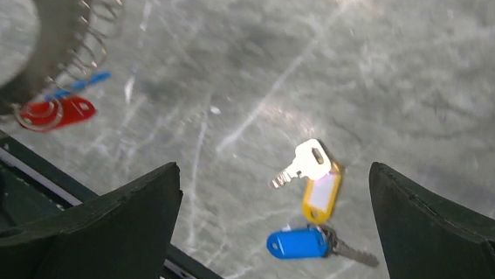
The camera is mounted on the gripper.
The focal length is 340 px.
1. gripper has to go right for the blue-tagged key seen at [99, 77]? True or false?
False.
2. lateral offset of the yellow-tagged key seen at [320, 191] from the gripper fingers in mm?
29 right
3. how far sideways is the blue key seen at [307, 243] from the tool tip
Measure in mm.
21 right
4. Depth of the yellow-tagged key seen at [320, 191] from the viewer in mm?
241
